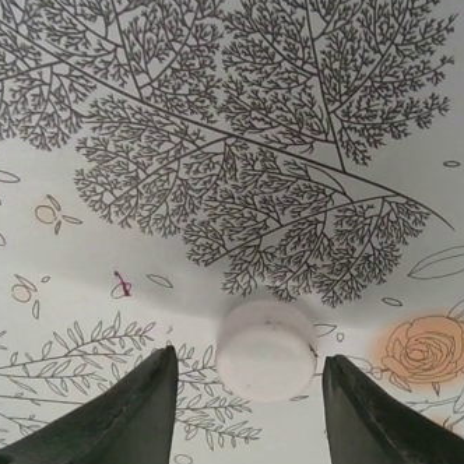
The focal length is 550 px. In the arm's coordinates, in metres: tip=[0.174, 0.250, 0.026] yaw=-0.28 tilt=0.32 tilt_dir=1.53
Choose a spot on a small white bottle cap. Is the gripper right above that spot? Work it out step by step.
Small white bottle cap: at (267, 340)
Spot straight below the gripper: (249, 363)
Offset right in the image ~ 0.005 m
Offset up in the image ~ 0.008 m
Image right, in the arm's axes = (cos(yaw), sin(yaw)) = (cos(-0.28), sin(-0.28)) = (0.961, -0.276)
Image up, in the arm's axes = (-sin(yaw), cos(yaw)) = (0.276, 0.961)
Move = offset right * image right + offset up * image up = 0.005 * (0.961, -0.276) + 0.008 * (0.276, 0.961) = (0.007, 0.006) m
Goal = tip + move = (0.174, 0.250) + (0.007, 0.006) = (0.181, 0.256) m
Length of the move = sqrt(0.007**2 + 0.006**2) = 0.009 m
Lined up (within 0.02 m)? 0.009 < 0.02, so yes
